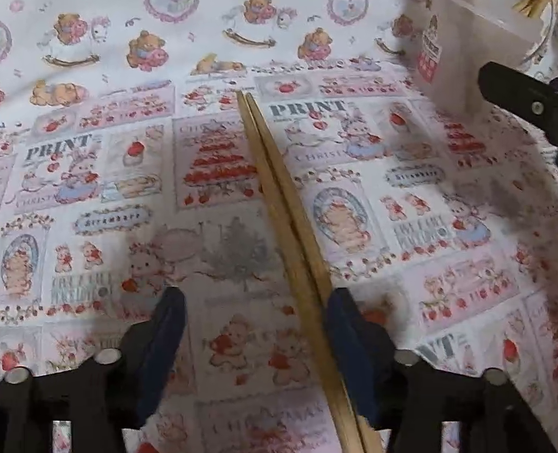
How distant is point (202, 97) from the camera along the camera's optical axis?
209 mm

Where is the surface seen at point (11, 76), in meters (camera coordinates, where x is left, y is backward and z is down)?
(0.192, -0.155, -0.108)

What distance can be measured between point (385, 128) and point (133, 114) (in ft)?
0.569

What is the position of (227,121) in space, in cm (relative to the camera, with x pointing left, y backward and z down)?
(3.2, -19.7, -6.7)

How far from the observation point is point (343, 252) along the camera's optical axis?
15.4 centimetres

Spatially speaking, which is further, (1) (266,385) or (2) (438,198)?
(2) (438,198)

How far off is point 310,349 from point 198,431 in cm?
5.8

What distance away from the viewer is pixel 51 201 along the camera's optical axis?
0.156 m

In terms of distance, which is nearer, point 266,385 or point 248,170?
point 266,385

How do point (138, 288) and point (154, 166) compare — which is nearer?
point (138, 288)

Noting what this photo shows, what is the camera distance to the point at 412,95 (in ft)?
0.759

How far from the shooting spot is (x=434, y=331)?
0.135 m

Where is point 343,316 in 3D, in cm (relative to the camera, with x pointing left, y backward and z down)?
(-2.1, -9.7, 2.8)

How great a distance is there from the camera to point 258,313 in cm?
13.6

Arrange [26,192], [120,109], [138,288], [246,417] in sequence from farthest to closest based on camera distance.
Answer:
[120,109] → [26,192] → [138,288] → [246,417]

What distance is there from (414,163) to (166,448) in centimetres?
20.3

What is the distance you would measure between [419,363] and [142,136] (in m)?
0.191

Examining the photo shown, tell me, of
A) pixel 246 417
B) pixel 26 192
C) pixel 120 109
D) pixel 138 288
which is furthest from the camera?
pixel 120 109

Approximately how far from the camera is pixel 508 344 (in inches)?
5.18

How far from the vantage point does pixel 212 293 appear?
0.455 ft

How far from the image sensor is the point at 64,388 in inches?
2.41

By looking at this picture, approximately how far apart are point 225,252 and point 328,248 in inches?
1.94

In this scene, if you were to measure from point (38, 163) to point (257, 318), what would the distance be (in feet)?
0.576
